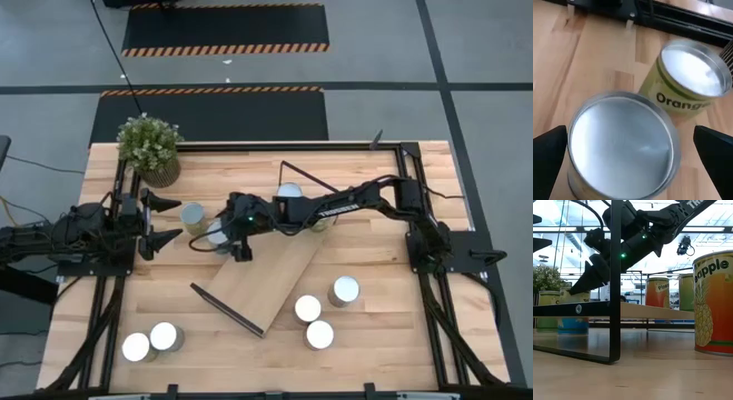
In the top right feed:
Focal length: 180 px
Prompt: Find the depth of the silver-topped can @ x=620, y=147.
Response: 4.1 inches

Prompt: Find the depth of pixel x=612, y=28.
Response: 12.2 inches

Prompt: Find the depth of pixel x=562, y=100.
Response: 8.3 inches

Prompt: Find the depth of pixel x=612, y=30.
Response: 12.1 inches

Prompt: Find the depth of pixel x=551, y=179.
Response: 3.2 inches

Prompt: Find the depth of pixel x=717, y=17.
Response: 16.9 inches

